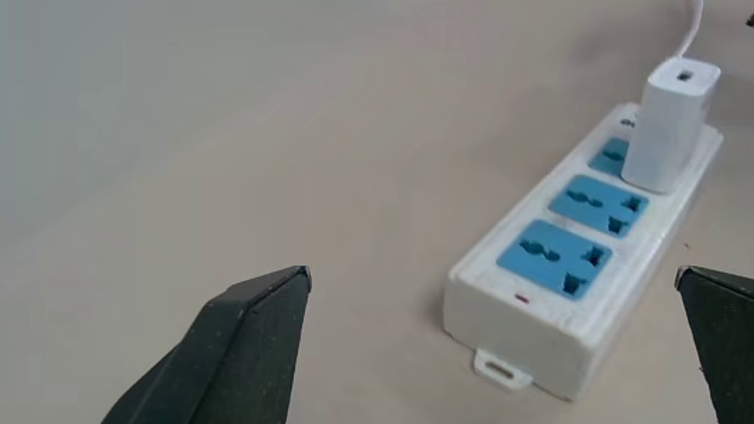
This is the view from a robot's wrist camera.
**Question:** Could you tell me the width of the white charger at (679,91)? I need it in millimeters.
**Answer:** 25

